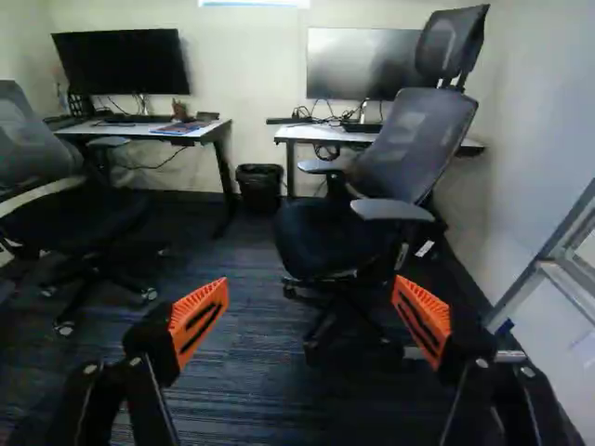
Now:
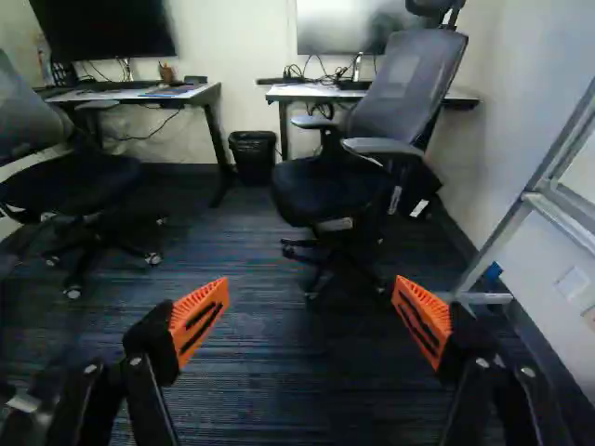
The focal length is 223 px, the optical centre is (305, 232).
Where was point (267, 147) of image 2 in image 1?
[273, 179]
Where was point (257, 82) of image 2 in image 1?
[267, 121]
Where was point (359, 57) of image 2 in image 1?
[365, 102]
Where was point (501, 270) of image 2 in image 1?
[513, 325]
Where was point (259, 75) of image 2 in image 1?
[269, 114]
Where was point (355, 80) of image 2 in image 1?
[361, 122]
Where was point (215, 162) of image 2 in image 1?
[221, 191]
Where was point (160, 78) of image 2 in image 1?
[173, 113]
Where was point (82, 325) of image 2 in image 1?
[70, 367]
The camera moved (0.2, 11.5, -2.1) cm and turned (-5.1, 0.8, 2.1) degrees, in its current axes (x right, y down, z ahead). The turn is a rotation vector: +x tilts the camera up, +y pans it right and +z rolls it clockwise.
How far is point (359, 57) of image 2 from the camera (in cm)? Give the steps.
Match in image 1: (365, 102)
Lens distortion: small
Without the rotation = (365, 102) rotated by (5.1, -0.8, -2.1) degrees = (360, 72)
Parallax in y = 72 − 57 = 15 px
Pixels from centre = 72 − 232 = -160 px
Depth = (focal length × move down − pixels from centre × move ahead) ÷ parallax = (223 × 11.5 − (-160) × (-2.1)) ÷ 15 = (2564.5 − 336) ÷ 15 = 2228.5 ÷ 15 = 148.6 cm
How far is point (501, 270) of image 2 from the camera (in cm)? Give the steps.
Match in image 1: (513, 325)
Lens distortion: small
Without the rotation = (513, 325) rotated by (5.1, -0.8, -2.1) degrees = (504, 294)
Parallax in y = 294 − 270 = 24 px
Pixels from centre = 294 − 232 = 62 px
Depth = (focal length × move down − pixels from centre × move ahead) ÷ parallax = (223 × 11.5 − 62 × (-2.1)) ÷ 24 = (2564.5 − (-130.2)) ÷ 24 = 2694.7 ÷ 24 = 112.3 cm
